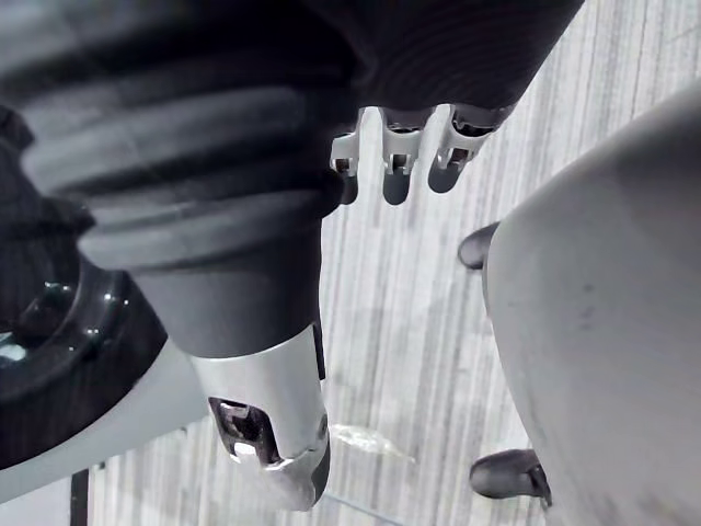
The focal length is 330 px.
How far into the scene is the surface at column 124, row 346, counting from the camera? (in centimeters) 51cm.
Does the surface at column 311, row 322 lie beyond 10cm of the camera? No.
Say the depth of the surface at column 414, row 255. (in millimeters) 606mm.
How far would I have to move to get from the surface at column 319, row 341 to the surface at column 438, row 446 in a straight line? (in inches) 24in.
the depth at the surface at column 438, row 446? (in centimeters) 58cm.
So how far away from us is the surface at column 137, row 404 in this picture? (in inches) 20in.
